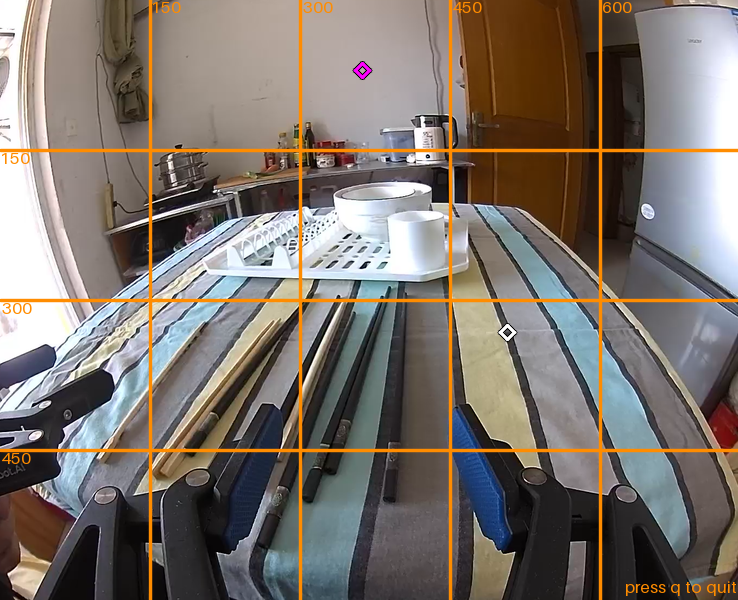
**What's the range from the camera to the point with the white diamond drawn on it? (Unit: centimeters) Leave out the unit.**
28.9

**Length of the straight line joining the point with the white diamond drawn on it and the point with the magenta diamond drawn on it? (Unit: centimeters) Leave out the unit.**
185.3

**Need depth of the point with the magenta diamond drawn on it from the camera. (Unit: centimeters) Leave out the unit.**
157.1

